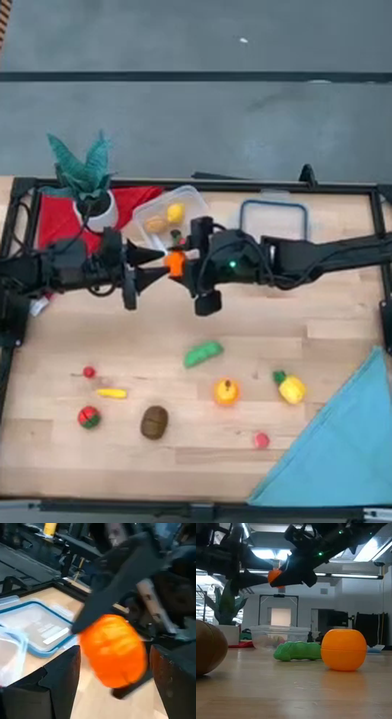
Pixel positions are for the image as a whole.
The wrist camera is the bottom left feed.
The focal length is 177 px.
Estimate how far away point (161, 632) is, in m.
0.17
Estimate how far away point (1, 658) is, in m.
0.31
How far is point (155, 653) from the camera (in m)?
0.09
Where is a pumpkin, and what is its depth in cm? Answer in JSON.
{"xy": [113, 651], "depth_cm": 10.0}
